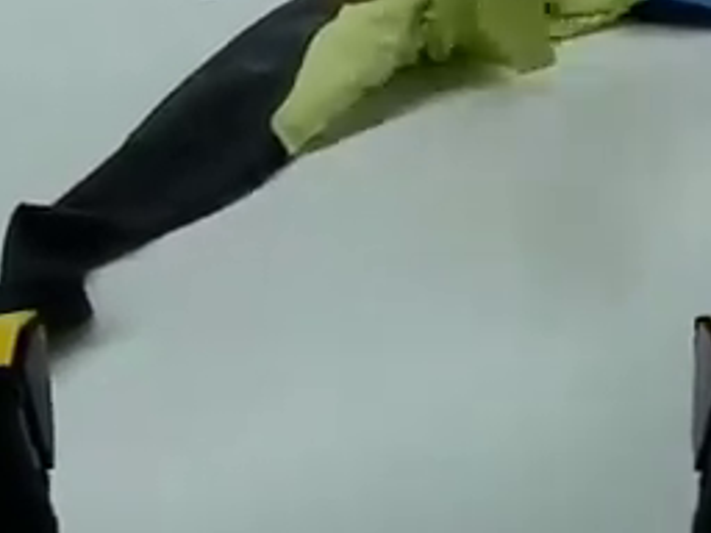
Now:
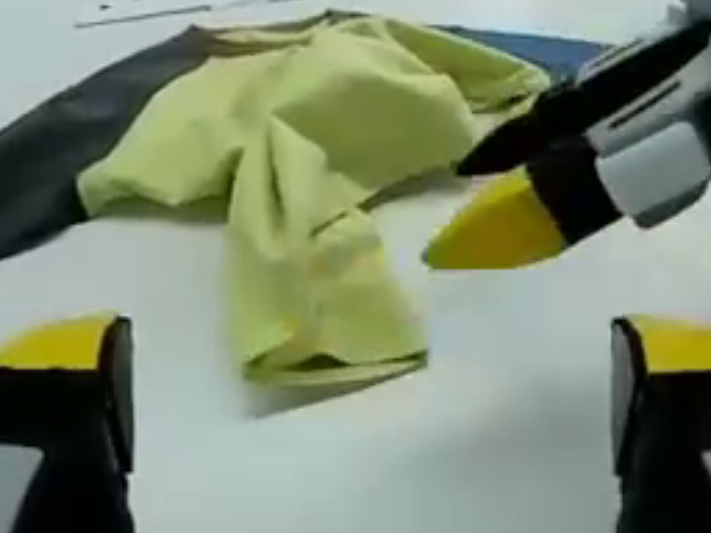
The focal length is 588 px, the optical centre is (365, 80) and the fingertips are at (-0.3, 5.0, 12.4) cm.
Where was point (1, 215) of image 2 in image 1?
[205, 170]
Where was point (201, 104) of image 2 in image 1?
[352, 46]
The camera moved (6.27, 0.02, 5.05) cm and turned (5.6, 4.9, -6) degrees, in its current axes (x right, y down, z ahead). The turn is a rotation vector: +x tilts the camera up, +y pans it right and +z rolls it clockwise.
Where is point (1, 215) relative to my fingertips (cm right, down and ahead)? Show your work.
Same point in image 1: (205, 170)
Lens distortion: too large to triangulate
Depth by eye ≈ 25.9 cm
Right of the camera ≈ -19.0 cm
Down from the camera ≈ 7.1 cm
Offset = (right, down, depth) - fingertips = (-19.0, 7.1, 25.9) - (-0.3, 5.0, 12.4) = (-18.7, 2.1, 13.5) cm
Between the fingers? no
